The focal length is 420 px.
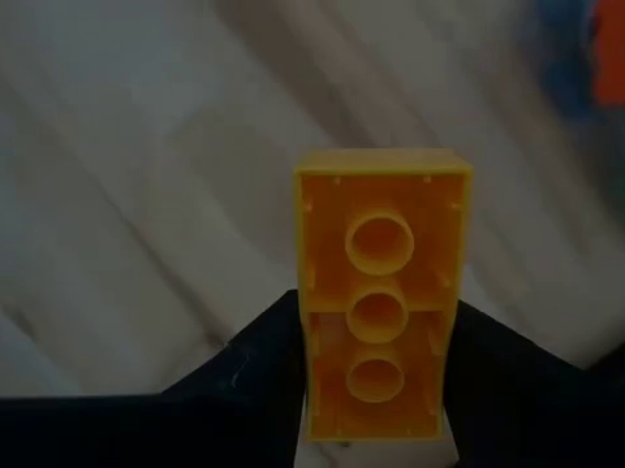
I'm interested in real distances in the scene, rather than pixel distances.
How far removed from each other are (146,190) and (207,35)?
0.298ft

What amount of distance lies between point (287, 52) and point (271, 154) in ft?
0.181

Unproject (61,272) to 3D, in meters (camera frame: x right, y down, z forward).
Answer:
(-0.144, 0.022, 0.249)

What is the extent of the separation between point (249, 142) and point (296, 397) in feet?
0.575

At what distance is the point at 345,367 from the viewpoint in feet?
0.302

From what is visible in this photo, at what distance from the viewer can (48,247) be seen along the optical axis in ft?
0.810

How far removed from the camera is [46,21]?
0.751 feet

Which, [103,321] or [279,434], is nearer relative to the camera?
[279,434]

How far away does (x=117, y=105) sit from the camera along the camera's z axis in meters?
0.235

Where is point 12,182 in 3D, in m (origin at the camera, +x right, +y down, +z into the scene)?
(-0.167, -0.029, 0.242)

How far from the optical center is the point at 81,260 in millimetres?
248

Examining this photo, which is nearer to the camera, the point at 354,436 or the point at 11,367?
the point at 354,436

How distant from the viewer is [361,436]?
0.312 feet

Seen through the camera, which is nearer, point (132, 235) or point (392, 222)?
point (392, 222)

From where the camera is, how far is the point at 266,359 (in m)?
0.069

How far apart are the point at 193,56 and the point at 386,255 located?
0.638 feet

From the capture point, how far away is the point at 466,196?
0.261ft

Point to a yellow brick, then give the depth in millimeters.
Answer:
(382, 306), 88 millimeters
